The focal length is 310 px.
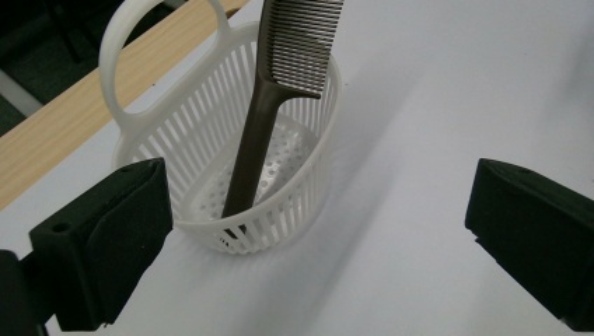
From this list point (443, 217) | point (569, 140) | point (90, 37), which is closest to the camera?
point (443, 217)

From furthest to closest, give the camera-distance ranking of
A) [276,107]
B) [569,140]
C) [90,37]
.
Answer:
[90,37], [569,140], [276,107]

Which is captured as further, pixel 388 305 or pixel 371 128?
pixel 371 128

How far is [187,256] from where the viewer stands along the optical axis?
21.8 cm

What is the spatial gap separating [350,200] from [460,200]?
0.276 ft

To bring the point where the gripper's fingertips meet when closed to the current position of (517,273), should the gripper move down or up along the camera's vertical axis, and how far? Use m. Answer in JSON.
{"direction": "down", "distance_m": 0.019}

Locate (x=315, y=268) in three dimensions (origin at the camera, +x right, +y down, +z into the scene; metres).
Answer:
(0.013, 0.069, 0.210)

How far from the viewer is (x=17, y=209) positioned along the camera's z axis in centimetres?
24.2

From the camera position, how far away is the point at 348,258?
21.3cm

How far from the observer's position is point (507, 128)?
265mm

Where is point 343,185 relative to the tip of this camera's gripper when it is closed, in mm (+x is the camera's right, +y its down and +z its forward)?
(27, 6, 127)

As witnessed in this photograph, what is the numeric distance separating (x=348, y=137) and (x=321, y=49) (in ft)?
0.32

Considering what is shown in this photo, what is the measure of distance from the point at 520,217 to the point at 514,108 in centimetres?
25.8

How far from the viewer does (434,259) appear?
8.33 inches

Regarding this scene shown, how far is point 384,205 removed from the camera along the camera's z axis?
0.23m

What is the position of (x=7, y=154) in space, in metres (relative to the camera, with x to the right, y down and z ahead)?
(-0.281, -0.013, 0.293)

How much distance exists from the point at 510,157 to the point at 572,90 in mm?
110

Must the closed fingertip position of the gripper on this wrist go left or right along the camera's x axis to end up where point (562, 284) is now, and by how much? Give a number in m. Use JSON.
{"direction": "right", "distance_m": 0.048}

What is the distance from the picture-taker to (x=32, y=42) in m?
1.33

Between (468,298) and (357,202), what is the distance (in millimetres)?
96

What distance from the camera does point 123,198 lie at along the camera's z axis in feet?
0.23

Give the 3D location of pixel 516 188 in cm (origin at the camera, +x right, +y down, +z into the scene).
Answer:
(5.3, 0.5, 7.4)

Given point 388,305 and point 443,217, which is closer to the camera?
point 388,305

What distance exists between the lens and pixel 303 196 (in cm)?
19.0

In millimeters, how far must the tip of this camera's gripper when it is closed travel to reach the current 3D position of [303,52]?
102

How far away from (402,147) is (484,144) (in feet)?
0.23
